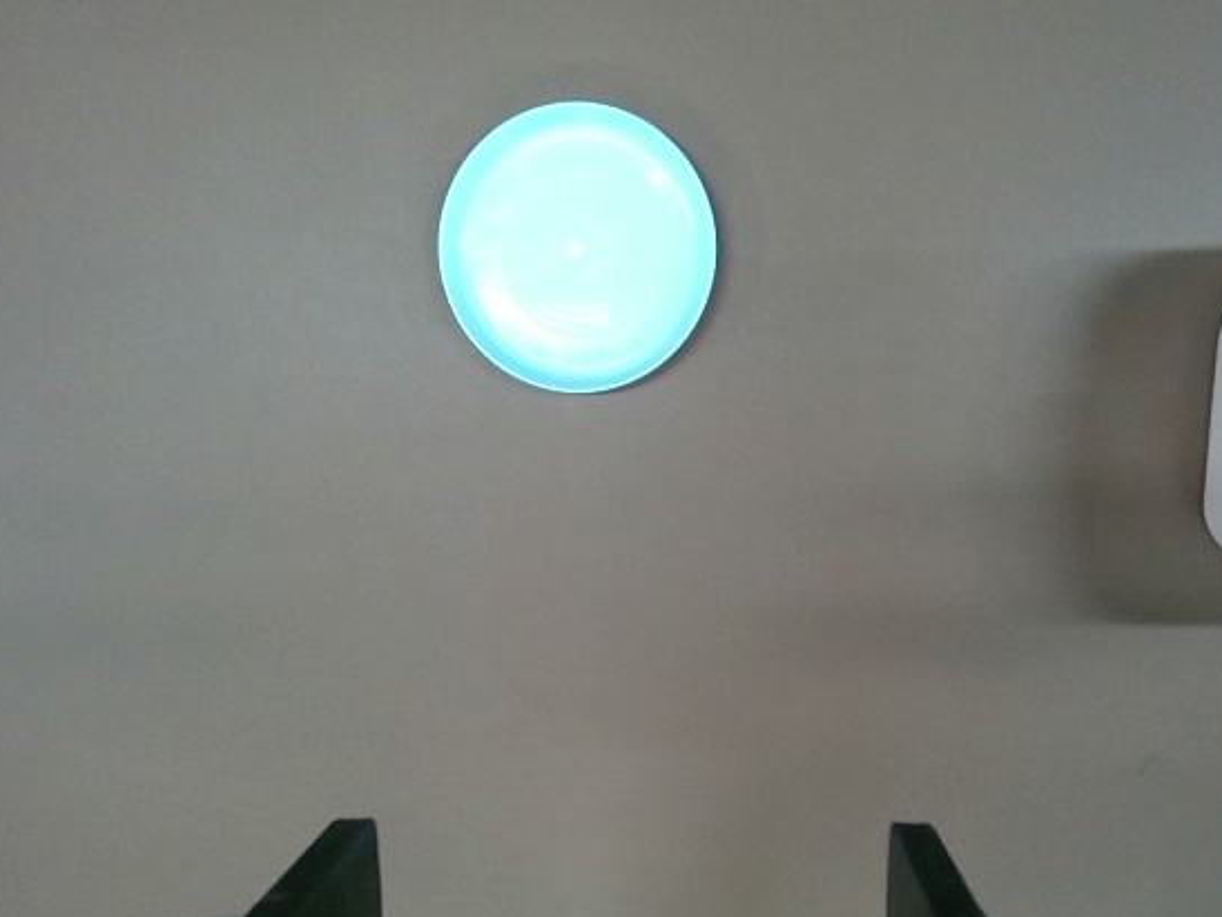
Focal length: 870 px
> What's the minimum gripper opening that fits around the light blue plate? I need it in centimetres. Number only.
18.4
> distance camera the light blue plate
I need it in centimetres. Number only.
57.7
